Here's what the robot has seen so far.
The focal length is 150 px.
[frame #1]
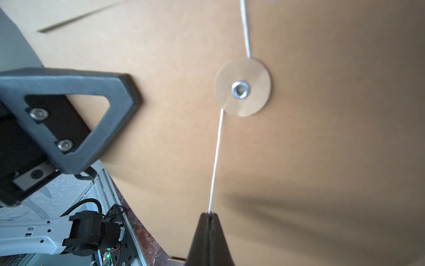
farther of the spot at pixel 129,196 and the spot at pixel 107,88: the spot at pixel 129,196
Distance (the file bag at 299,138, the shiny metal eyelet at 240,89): 3.4 centimetres
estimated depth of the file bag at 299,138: 6.7 centimetres
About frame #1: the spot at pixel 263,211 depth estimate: 10.0 centimetres
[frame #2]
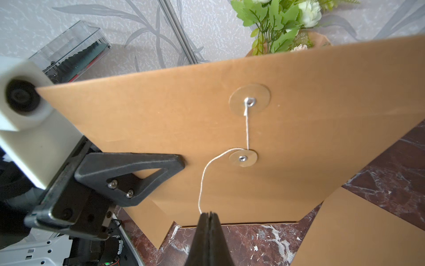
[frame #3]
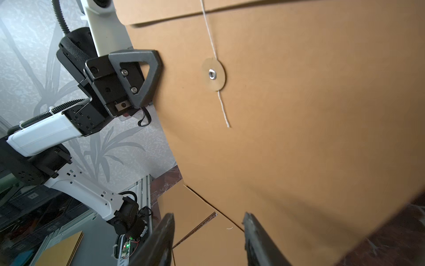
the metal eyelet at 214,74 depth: 11.5 centimetres
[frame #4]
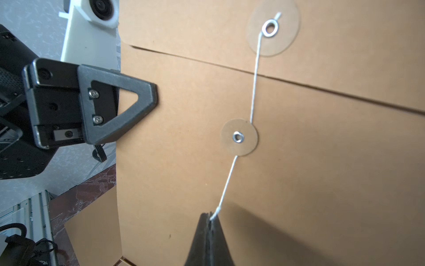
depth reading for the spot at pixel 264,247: 10.2 centimetres
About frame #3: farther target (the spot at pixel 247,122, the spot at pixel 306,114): the spot at pixel 247,122
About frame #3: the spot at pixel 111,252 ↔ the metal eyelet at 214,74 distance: 70.8 centimetres
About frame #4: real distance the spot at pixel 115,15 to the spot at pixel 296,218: 22.0 centimetres
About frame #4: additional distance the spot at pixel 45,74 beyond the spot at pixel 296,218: 2.8 centimetres
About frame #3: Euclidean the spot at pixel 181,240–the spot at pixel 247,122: 49.8 centimetres
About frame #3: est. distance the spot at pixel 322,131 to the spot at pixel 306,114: 1.3 centimetres
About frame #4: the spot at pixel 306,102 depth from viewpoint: 7.4 centimetres
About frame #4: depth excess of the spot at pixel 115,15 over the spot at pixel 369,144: 8.0 centimetres
